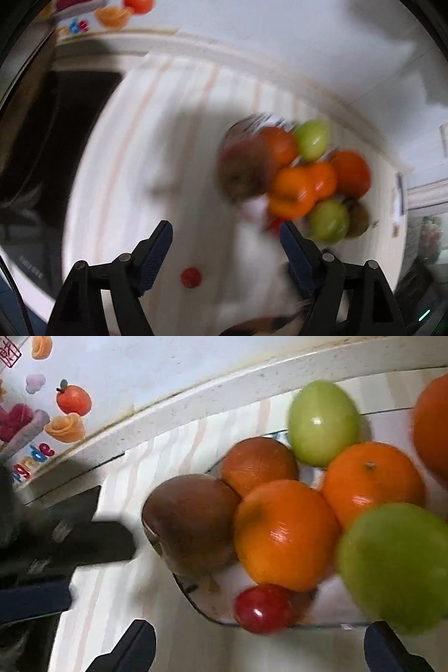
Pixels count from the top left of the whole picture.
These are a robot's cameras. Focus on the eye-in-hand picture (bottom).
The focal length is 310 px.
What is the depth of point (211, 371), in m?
0.310
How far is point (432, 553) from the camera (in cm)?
10.4
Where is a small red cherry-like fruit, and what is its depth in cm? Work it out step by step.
Pixel: (263, 608)
Endpoints: (234, 612), (293, 606)
Size in pixels = √((293 − 234)² + (612 − 606)²) = 59 px
Physical size ≈ 3.0 cm
Distance from the camera = focal length × physical size / size in pixels = 310 × 3.0 / 59 = 15.8 cm
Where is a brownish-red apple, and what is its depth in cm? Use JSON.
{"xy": [191, 527], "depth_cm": 17.4}
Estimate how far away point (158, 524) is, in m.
0.175
